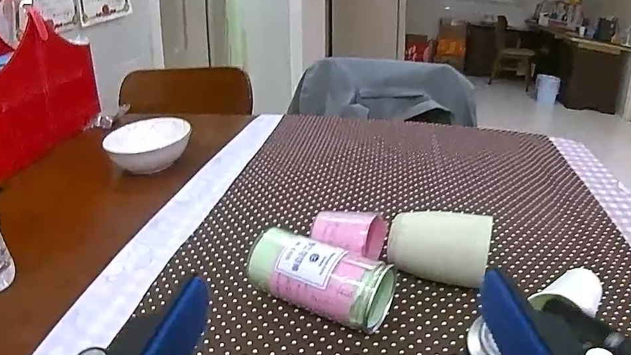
Query: Once the photo is flipped top to bottom, which side of the frame holds the white paper cup near (437,246), right or left?
Result: right
Query: Does dragging the red bag near (40,100) leftward take it away from the middle of the image?
Result: yes
